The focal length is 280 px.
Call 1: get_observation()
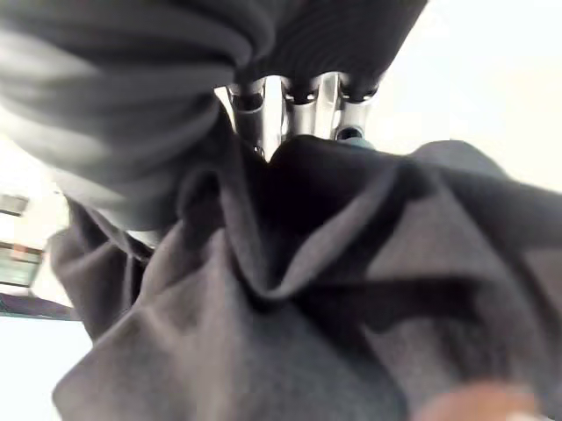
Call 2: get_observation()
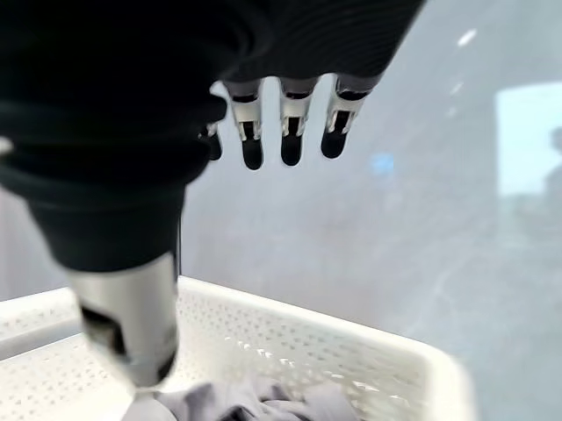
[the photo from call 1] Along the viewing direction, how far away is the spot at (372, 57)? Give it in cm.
8.2 cm.
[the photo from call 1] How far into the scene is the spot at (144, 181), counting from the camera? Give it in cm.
9.1 cm.
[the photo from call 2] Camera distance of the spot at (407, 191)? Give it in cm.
42.4 cm.
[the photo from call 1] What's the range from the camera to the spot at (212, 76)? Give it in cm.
7.0 cm.
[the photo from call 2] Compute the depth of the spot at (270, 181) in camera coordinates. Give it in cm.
53.2 cm.
